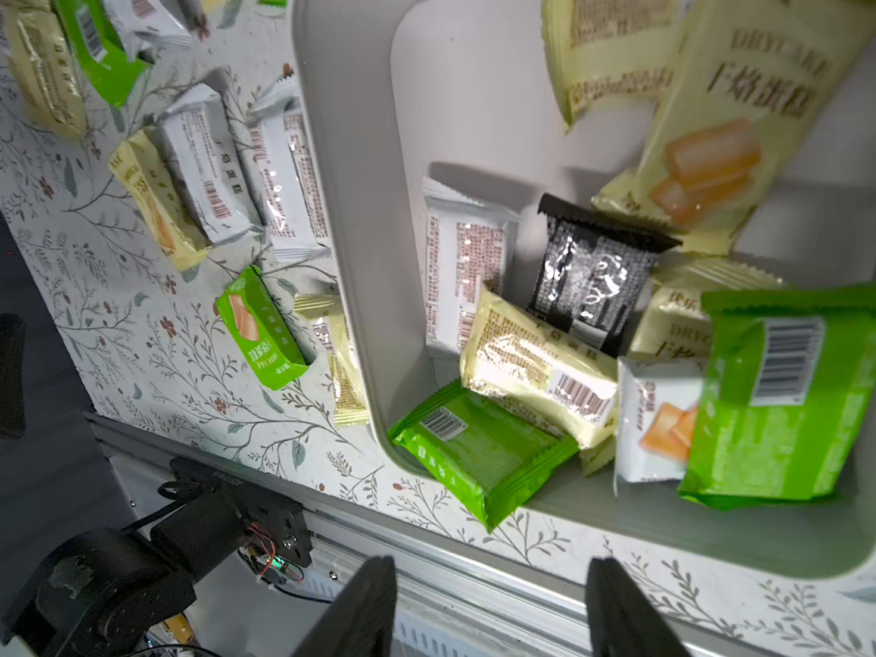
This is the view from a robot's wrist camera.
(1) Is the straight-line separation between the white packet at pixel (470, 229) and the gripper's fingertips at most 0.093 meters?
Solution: No.
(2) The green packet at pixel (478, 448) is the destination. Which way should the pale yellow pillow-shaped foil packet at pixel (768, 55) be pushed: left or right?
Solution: Left.
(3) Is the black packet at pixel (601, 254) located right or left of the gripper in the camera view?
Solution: Right.
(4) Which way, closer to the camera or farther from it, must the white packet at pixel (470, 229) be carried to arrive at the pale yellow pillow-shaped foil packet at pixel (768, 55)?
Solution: Closer.
